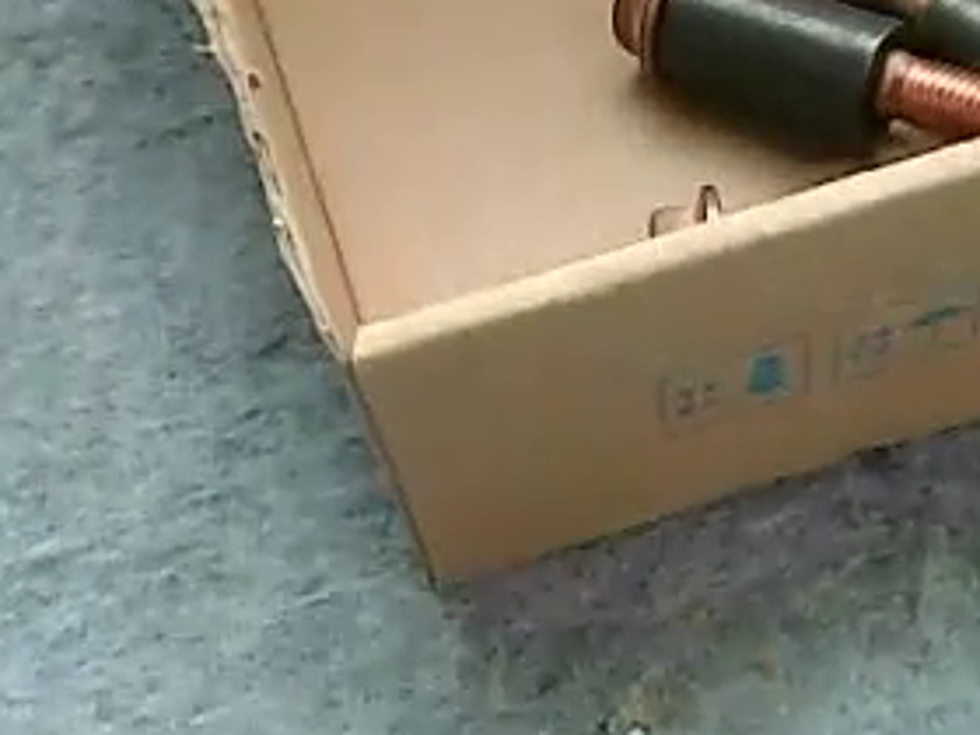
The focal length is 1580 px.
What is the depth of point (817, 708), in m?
0.20
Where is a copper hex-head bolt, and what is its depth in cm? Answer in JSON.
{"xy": [806, 64], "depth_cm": 22.8}
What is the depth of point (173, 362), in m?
0.23
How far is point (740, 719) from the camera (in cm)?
19.5
